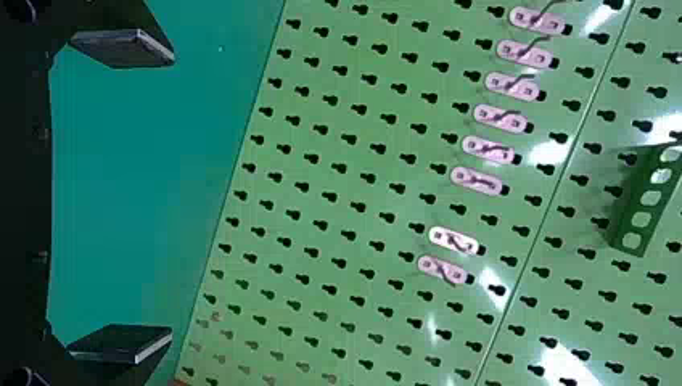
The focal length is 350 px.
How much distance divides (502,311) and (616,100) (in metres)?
0.43

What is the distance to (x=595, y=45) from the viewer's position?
0.61 meters

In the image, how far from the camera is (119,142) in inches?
15.82

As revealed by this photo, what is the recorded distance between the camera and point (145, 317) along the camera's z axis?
0.59m

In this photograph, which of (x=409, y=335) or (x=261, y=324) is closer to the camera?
(x=409, y=335)

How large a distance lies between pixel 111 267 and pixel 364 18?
1.979 feet

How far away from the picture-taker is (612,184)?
24.35 inches

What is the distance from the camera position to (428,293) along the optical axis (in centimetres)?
71.5

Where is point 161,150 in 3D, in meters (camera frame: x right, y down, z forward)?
(-0.253, -0.064, 0.483)

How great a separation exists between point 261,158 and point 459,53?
1.436 ft

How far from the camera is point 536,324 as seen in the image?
25.88 inches

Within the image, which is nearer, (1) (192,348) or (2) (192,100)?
(2) (192,100)

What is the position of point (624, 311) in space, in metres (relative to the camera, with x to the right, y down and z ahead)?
(0.517, 0.212, 0.629)

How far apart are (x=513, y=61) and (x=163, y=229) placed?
67.8cm

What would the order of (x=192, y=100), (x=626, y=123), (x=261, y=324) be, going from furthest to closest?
1. (x=261, y=324)
2. (x=626, y=123)
3. (x=192, y=100)

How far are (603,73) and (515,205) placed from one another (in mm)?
278

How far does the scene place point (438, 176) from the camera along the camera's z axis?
0.67m

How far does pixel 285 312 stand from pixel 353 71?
51.8cm

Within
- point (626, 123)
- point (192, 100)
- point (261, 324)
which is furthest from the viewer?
point (261, 324)

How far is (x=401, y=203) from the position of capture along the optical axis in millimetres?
683

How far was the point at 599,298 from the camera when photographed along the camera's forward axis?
0.64m

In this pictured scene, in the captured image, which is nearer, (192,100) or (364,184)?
(192,100)

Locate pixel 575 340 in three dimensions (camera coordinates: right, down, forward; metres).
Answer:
(0.438, 0.272, 0.648)
